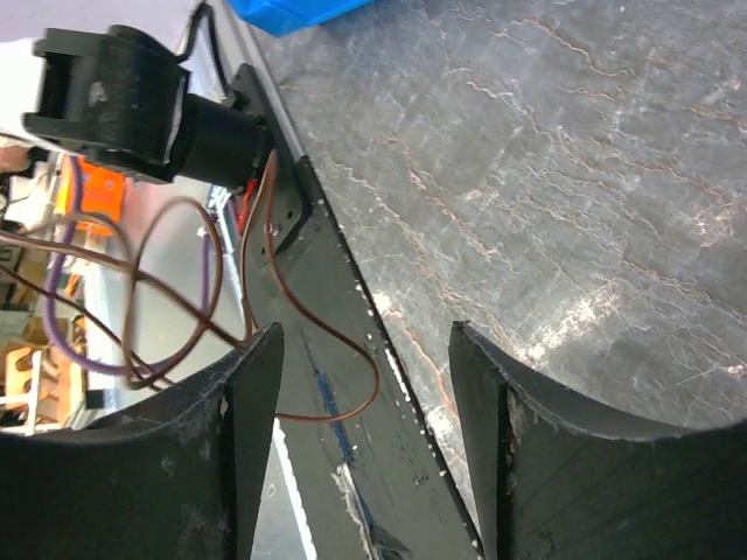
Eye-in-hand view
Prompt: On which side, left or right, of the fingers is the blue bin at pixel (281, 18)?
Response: left

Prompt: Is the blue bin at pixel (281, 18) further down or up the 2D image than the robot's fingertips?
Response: up

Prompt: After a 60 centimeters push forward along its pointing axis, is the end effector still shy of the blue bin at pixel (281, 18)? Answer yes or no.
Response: no

